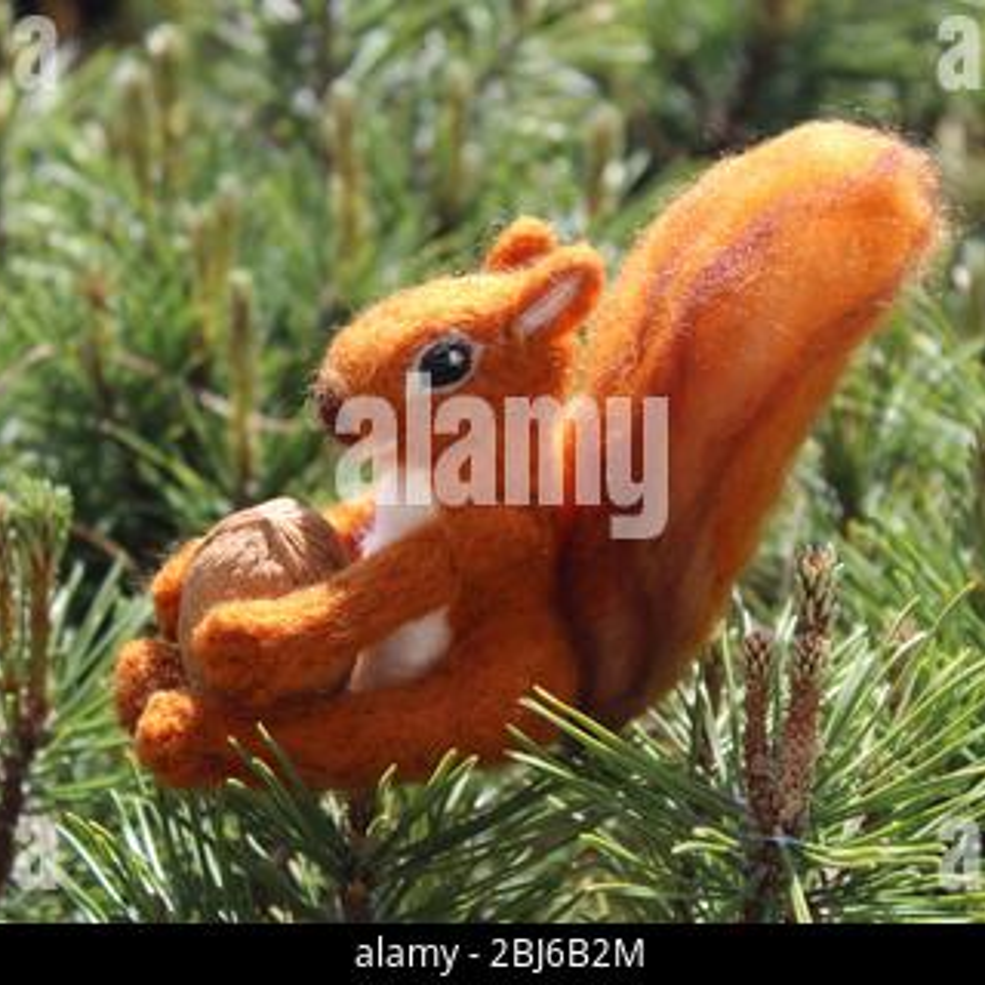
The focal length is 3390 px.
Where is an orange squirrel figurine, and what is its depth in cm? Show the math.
Pixel: (555, 567)
Opposite edges: (167, 783), (924, 155)
Apparent span = sqrt((924 - 167)**2 + (783 - 155)**2) = 984 px
True span ~ 19.0 cm
Depth = focal length * true span / apparent span = 3390 * 19.0 / 984 = 65.5 cm
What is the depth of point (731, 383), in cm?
65.0
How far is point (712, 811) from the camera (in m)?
0.64
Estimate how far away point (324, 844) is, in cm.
66.8
